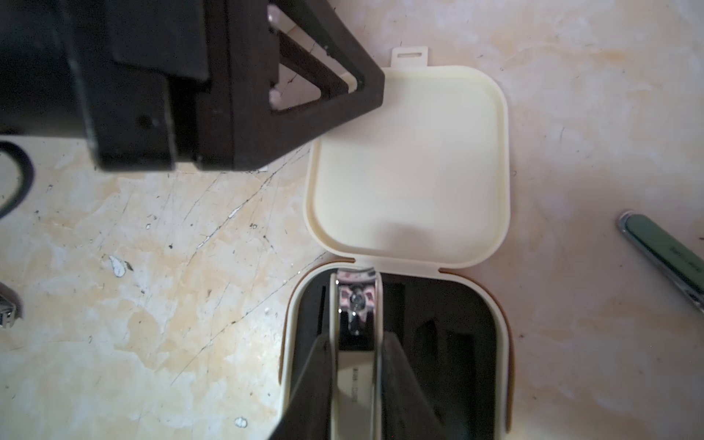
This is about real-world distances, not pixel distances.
Prompt: Quick check: how far is the point at <460, 363> from the point at <437, 171>? Roughly is fine. Reply in plain English.
Response: Roughly 10 cm in a straight line.

Prompt: What's the depth of the point at <244, 245> in this frame? Roughly is fine. Reply in plain English.
Response: Roughly 16 cm.

Prompt: How far into the scene is the point at <65, 242>, counting from the camera? Roughly is fine. Reply in plain English.
Response: Close to 18 cm.

